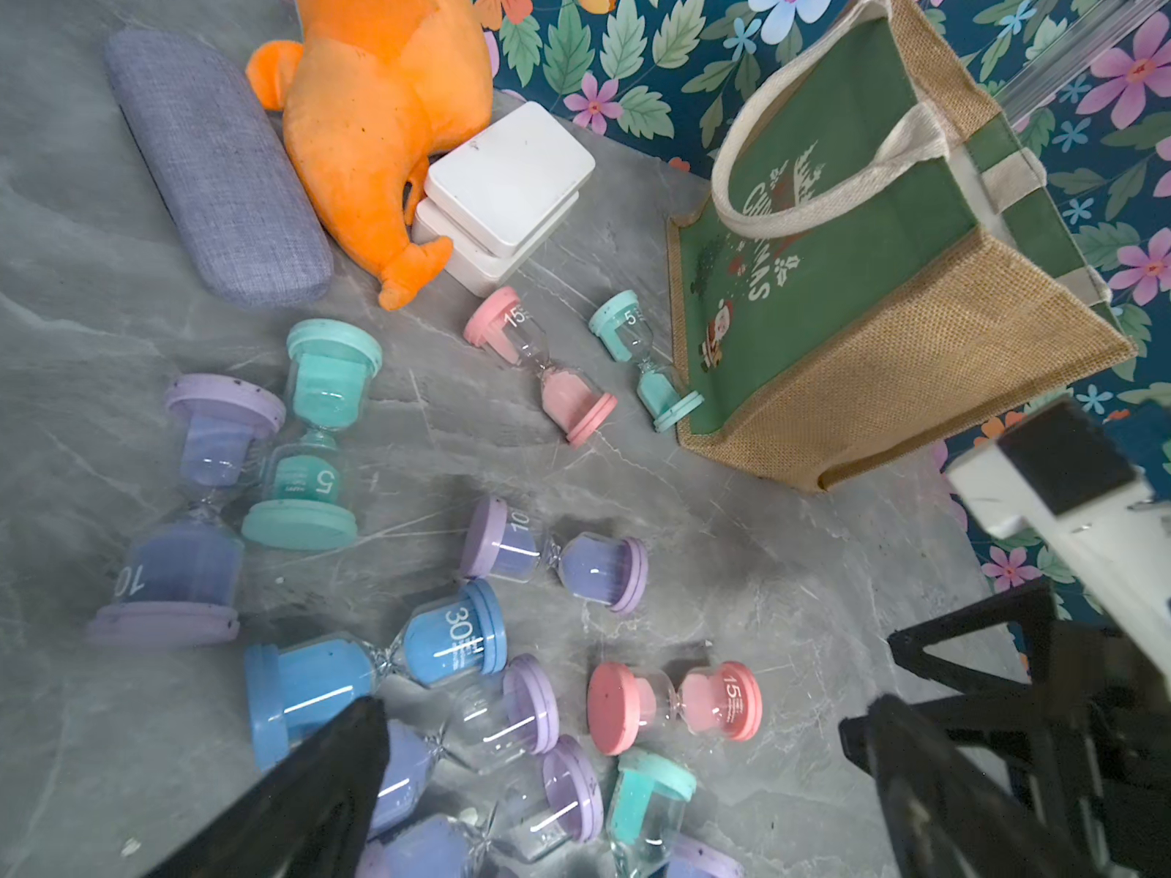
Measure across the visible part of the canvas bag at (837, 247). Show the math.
Actual size ~ 28.1 cm
Edges: (760, 87), (930, 441)
Size in pixels = sqrt((930 - 760)**2 + (441 - 87)**2) = 393 px
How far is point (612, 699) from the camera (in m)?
0.268
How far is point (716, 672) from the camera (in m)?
0.311
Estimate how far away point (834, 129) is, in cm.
31.8
